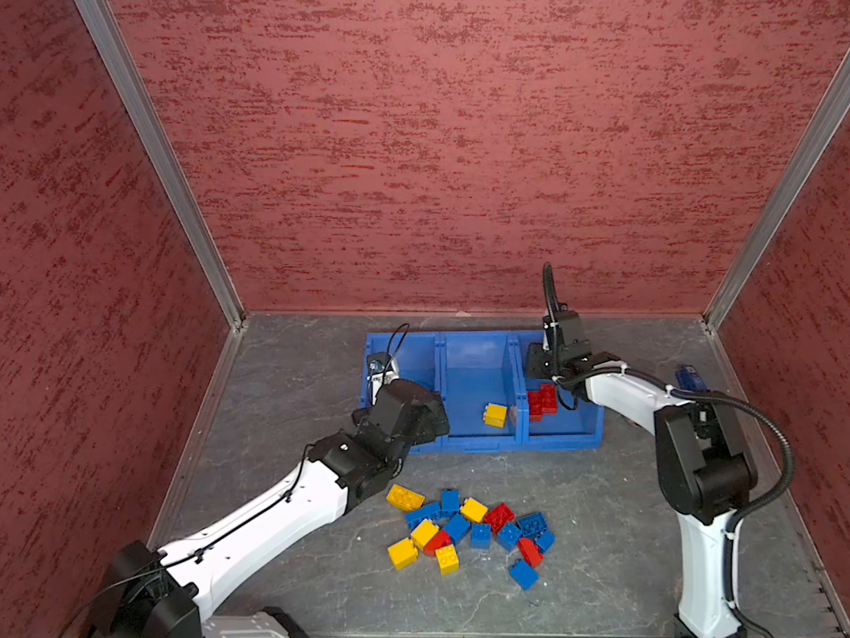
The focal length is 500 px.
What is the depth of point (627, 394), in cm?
68.0
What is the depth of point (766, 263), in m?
1.07
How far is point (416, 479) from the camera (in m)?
0.97
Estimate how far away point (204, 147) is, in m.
0.94
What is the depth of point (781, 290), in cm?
102.7
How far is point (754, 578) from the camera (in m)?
0.86
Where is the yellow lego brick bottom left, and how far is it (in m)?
(402, 554), 0.852 m
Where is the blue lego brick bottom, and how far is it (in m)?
(521, 571), 0.856 m
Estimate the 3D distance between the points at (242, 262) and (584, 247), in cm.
78.1
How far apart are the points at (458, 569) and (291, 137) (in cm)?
83.0
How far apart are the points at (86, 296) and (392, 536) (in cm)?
62.8
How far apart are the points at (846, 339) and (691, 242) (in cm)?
36.6
